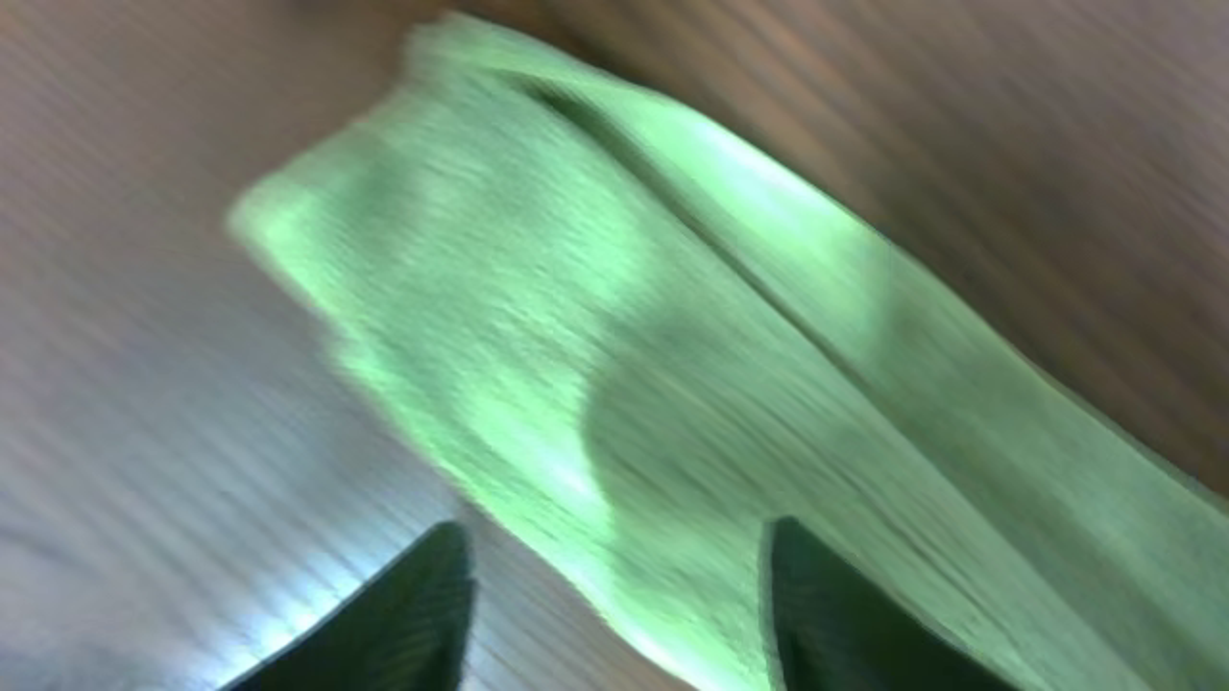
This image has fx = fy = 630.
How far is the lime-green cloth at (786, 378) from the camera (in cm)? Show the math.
Actual size ≈ 13.3 cm
Endpoints: (601, 612), (891, 246)
Size in the image = √((891 - 601)² + (612 - 246)²) = 467 px
Distance = focal length × actual size / size in the image = 630 × 13.3 / 467 = 17.9 cm
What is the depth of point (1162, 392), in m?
0.18
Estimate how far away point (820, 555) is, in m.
0.08
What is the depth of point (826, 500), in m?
0.18
